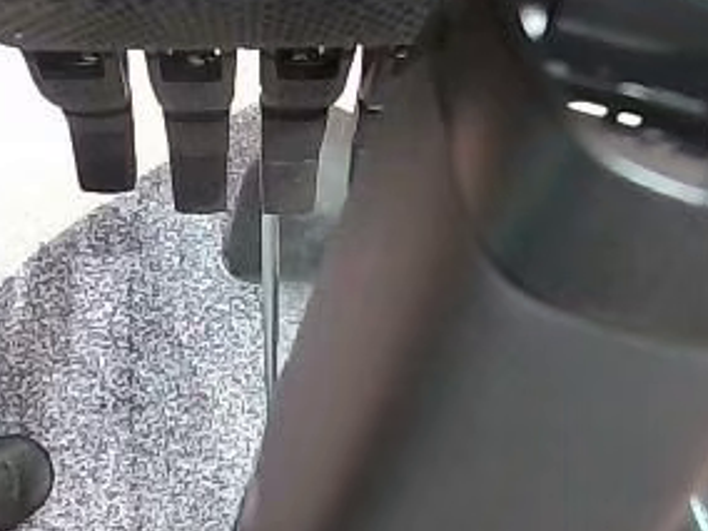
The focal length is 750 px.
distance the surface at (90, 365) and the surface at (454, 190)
Close to 57 centimetres.

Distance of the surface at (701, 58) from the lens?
That's 6 centimetres.

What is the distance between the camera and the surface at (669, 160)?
Looks like 6 centimetres.

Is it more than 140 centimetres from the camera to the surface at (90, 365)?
no

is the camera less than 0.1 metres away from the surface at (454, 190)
yes

